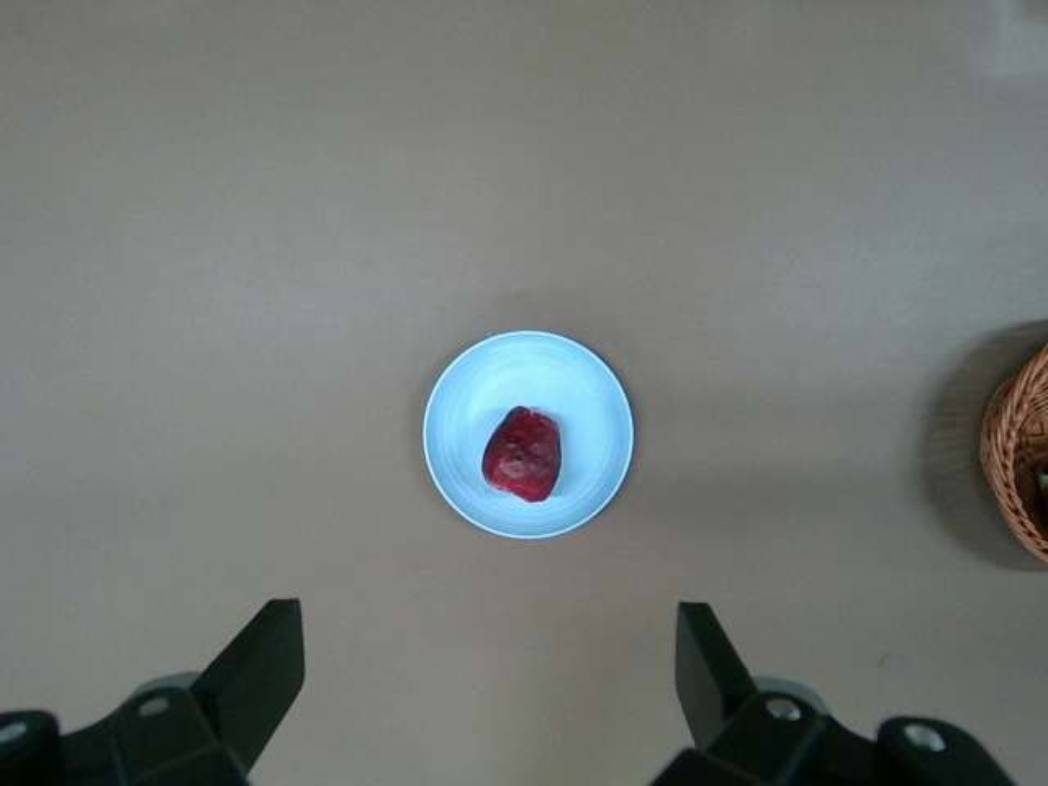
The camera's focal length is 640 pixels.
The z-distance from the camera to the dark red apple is 543 millimeters.
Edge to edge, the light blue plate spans 199 millimeters.
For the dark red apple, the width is 65 millimeters.
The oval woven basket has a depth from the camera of 587 millimeters.
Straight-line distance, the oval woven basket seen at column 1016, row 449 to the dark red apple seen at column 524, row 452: 460 millimeters.
